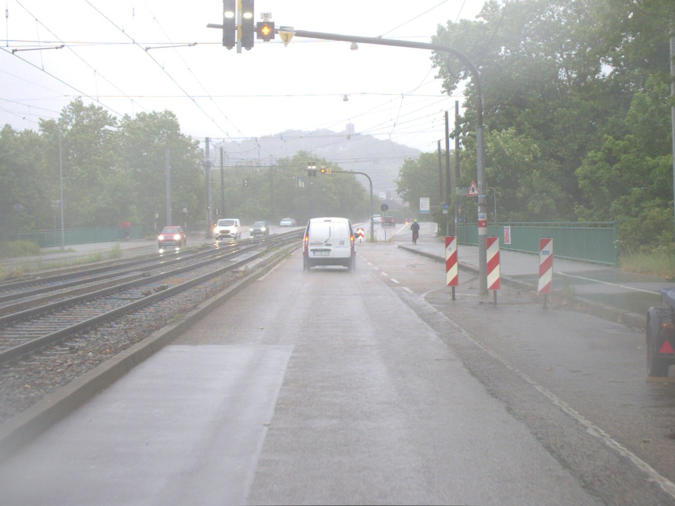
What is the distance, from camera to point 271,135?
103ft

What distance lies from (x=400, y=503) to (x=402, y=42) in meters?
24.4

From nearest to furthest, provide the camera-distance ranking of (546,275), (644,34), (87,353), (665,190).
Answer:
(87,353)
(546,275)
(644,34)
(665,190)

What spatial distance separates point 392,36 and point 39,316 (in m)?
11.3

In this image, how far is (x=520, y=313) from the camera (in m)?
24.1

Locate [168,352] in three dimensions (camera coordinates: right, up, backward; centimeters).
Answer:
(-194, -113, -1659)

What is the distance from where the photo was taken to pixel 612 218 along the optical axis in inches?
1886

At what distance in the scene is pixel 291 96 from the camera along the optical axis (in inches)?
1235

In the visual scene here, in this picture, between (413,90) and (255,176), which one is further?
(255,176)

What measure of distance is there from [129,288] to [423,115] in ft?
31.0

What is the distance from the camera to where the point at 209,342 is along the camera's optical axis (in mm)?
18165

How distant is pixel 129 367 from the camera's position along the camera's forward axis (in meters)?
14.2

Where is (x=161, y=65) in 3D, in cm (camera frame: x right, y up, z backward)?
(-379, 399, -3110)

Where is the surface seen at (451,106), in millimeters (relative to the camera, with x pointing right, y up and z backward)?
(2163, 2777, -27455)

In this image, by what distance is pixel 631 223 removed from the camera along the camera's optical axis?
45622 mm

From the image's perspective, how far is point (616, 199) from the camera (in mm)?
47562

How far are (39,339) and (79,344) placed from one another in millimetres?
1043

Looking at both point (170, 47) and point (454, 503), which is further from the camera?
point (170, 47)

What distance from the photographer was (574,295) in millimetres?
28757

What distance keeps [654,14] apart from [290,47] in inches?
303

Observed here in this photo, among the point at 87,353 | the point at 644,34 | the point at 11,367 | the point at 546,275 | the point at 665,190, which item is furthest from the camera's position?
the point at 665,190

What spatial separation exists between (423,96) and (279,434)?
18011 millimetres

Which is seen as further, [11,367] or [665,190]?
[665,190]
